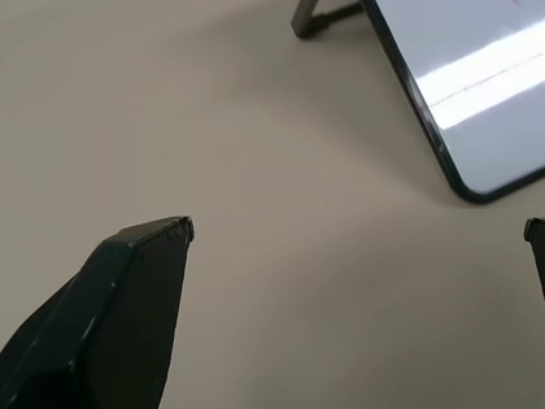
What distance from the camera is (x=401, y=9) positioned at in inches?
8.25

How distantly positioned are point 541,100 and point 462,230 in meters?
0.067

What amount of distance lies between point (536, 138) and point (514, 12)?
0.056 m

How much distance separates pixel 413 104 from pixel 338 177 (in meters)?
0.047

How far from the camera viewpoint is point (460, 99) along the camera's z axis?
0.206 meters

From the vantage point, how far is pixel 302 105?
0.881 ft

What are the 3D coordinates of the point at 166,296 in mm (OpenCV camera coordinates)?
(-18, 16, 90)

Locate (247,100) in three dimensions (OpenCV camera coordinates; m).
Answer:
(-0.014, -0.057, 0.282)

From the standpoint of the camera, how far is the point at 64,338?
0.064 meters

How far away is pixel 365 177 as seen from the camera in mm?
228

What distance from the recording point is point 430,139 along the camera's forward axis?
0.207m

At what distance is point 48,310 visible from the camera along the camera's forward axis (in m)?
0.068

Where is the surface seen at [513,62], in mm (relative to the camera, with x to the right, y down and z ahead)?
(102, -60, 207)

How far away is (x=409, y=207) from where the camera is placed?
0.695ft

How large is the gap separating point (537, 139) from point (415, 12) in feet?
0.244

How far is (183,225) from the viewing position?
101 mm
